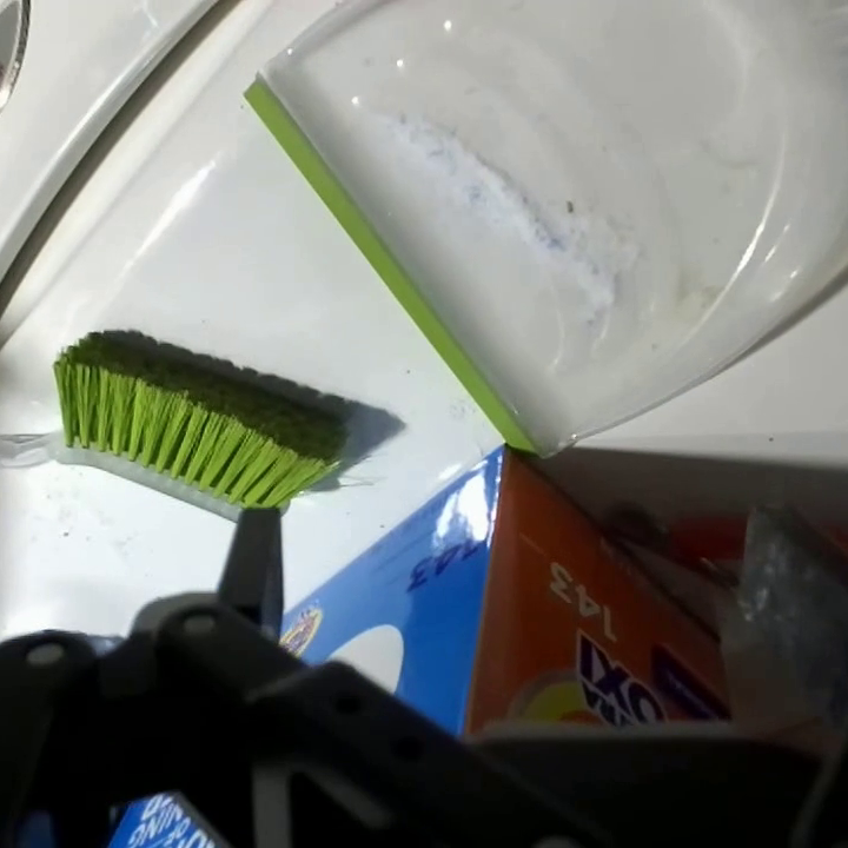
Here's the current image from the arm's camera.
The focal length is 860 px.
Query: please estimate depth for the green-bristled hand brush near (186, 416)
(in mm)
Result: 404 mm
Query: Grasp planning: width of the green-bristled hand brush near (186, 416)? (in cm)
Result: 6.1 cm
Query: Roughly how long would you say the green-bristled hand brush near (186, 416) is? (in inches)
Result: 5.5 in
